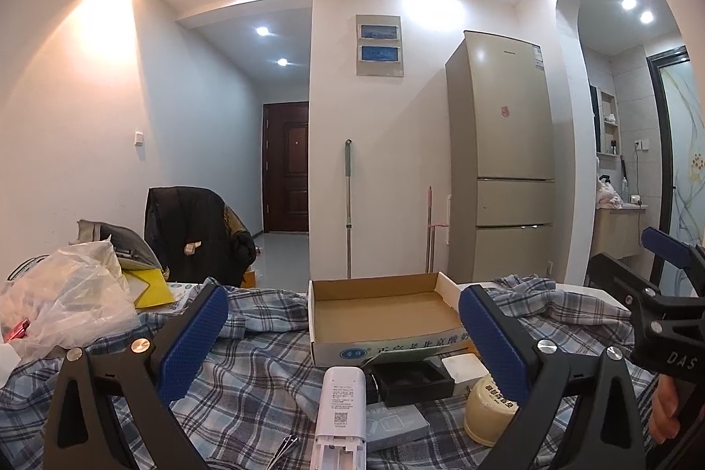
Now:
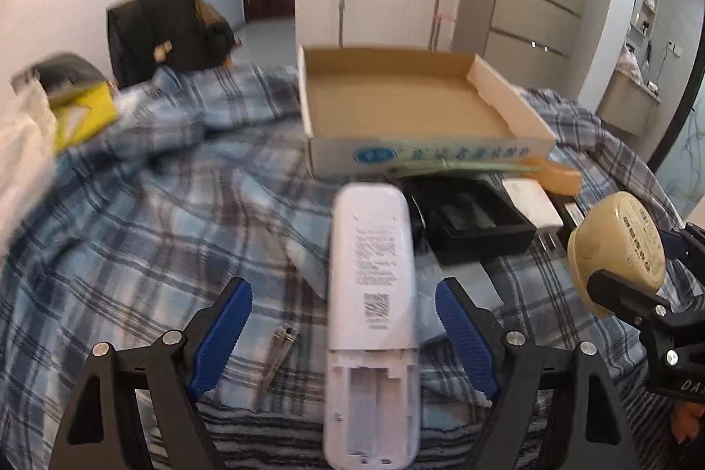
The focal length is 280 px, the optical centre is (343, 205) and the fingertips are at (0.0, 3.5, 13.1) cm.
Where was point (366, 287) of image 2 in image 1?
[335, 409]
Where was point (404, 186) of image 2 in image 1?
[370, 369]
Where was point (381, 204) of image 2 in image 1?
[348, 374]
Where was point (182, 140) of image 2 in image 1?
[229, 333]
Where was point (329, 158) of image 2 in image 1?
[324, 355]
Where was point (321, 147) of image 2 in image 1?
[319, 348]
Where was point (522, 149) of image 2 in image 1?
[463, 335]
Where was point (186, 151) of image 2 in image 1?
[231, 342]
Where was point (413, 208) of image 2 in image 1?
[370, 379]
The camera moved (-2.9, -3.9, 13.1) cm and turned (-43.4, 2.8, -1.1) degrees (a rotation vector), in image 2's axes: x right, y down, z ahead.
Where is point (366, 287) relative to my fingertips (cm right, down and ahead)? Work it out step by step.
Match in image 1: (335, 409)
Lens distortion: too large to triangulate
Depth: about 11.5 cm
Right of the camera = (x - centre x) * depth / focal length = (366 - 343) * 11.5 / 280 = 0.9 cm
Down from the camera = (y - centre y) * depth / focal length = (287 - 205) * 11.5 / 280 = 3.4 cm
From the fingertips = (right, down, depth) - fingertips = (0.9, 3.4, 11.5) - (0.0, 3.5, 13.1) = (0.9, -0.1, -1.6) cm
Between the fingers? yes
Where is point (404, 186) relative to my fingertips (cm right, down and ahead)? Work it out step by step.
Match in image 1: (370, 369)
Lens distortion: large, but it mostly cancels out here
With the camera's turn undone = (370, 369) rotated by (43.4, -2.8, 1.1) degrees = (352, 140)
Disparity in x = 352 - 404 = -52 px
Pixels from centre = 352 - 343 = 9 px
Depth = (focal length * move right - pixels from centre * move ahead) / disparity = (280 * (-2.9) - 9 * 13.1) / (-52) = (-812 - 117.9) / (-52) = -929.9 / (-52) = 17.9 cm
Right of the camera = (x - centre x) * depth / focal length = (404 - 343) * 17.9 / 280 = 3.9 cm
Down from the camera = (y - centre y) * depth / focal length = (186 - 205) * 17.9 / 280 = -1.2 cm
From the fingertips = (right, down, depth) - fingertips = (3.9, -1.2, 17.9) - (0.0, 3.5, 13.1) = (3.9, -4.7, 4.8) cm
Between the fingers? no
